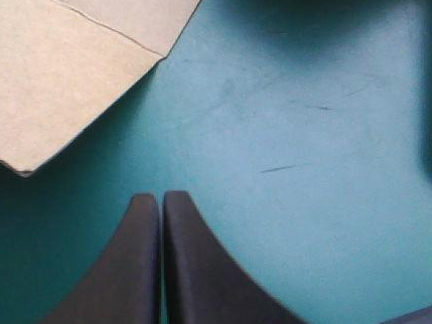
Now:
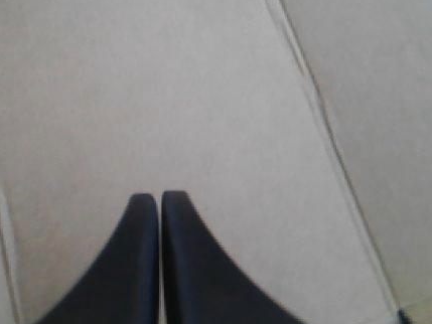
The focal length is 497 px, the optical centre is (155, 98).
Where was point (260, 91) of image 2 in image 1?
out of view
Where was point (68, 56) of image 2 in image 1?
out of view
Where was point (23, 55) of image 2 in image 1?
out of view
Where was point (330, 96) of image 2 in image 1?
out of view
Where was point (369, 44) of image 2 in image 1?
out of view
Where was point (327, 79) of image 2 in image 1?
out of view
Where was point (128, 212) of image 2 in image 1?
on the gripper
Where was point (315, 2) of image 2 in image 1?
out of view
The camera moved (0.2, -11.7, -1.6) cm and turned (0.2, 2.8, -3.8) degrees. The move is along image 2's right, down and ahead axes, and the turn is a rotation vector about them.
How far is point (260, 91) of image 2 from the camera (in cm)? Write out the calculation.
In image 1: out of view, so can't triangulate
Estimated depth ≈ 27.3 cm
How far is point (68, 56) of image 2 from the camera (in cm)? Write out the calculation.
In image 1: out of view, so can't triangulate
Estimated depth ≈ 28.0 cm
